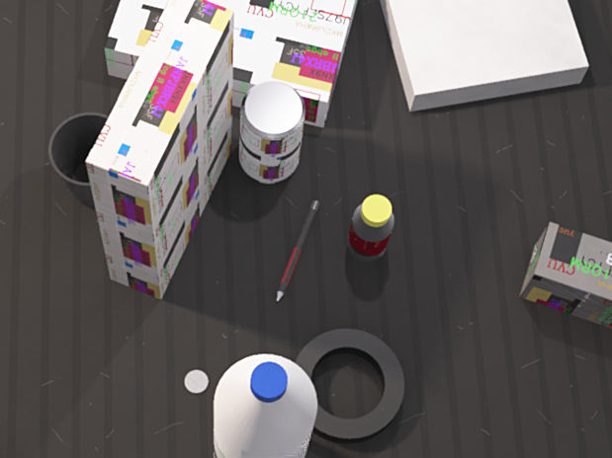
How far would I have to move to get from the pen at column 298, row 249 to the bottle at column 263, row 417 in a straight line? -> ~0.37 metres
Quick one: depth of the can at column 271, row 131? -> Close to 1.37 metres.
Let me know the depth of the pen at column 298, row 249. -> The depth is 1.44 metres.
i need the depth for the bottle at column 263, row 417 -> Estimated at 1.10 metres.
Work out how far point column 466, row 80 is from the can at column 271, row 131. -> About 0.26 metres, straight-line.
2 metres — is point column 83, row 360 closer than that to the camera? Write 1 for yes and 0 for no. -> 1
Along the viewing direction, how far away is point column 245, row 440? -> Roughly 1.13 metres from the viewpoint.
